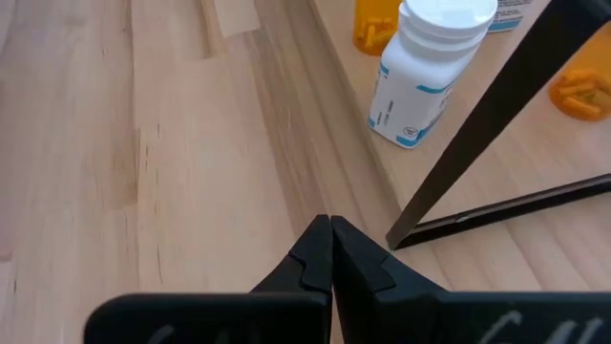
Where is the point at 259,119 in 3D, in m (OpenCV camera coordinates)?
(-0.039, -0.048, 0.271)

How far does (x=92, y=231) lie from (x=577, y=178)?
1.080 feet

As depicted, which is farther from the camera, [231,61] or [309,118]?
[231,61]

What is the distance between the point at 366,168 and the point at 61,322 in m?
0.24

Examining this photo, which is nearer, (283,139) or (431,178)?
(431,178)

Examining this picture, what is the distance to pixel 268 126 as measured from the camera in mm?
266

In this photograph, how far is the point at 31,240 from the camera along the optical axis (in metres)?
0.23

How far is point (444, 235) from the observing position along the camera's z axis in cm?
21.6

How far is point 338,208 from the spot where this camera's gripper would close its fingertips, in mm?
122

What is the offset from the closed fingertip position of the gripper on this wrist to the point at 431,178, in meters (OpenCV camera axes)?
(0.041, -0.017, 0.015)

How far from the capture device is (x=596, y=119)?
0.20 metres

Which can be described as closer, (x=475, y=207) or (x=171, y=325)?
(x=171, y=325)

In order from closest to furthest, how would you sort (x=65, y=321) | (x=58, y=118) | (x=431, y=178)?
(x=431, y=178) < (x=65, y=321) < (x=58, y=118)

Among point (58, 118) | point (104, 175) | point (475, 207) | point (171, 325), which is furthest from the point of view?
point (58, 118)

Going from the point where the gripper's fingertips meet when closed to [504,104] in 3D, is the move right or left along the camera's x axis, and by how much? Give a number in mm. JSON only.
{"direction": "right", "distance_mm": 39}

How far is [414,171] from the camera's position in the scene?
7.49 inches

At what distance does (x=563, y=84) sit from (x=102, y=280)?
340mm

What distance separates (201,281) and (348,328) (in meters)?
0.16

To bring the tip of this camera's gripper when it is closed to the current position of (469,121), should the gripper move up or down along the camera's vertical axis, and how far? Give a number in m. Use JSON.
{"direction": "up", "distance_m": 0.034}

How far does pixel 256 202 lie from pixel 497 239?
17.4 centimetres

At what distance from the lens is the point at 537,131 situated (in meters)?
0.20

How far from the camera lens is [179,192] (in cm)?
24.3

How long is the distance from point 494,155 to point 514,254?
0.238 ft

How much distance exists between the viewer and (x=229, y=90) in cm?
28.8

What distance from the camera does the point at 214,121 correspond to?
272 millimetres

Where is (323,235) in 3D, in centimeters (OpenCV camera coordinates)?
(0.5, 1.7, 8.7)

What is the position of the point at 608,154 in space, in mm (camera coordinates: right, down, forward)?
(186, -13, 187)
